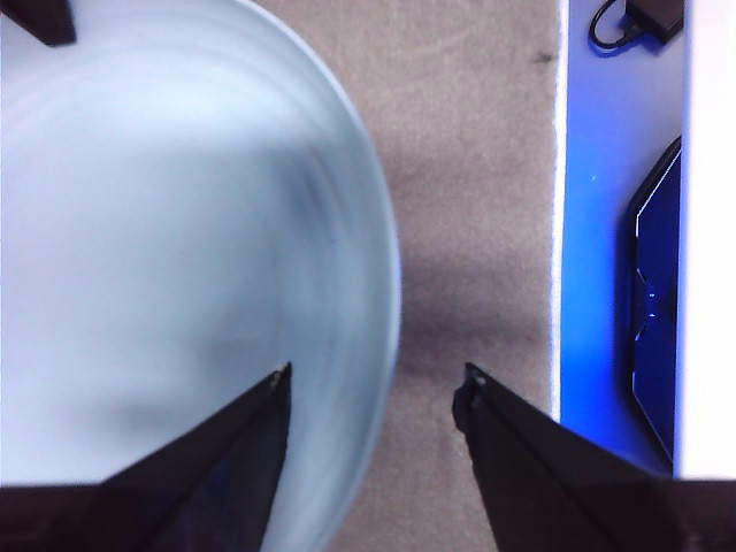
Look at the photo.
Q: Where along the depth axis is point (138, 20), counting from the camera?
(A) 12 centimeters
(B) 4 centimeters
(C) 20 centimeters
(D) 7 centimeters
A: (C)
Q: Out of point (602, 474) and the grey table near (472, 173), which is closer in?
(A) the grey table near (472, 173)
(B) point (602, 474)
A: (B)
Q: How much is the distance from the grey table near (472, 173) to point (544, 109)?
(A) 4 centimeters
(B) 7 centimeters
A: (A)
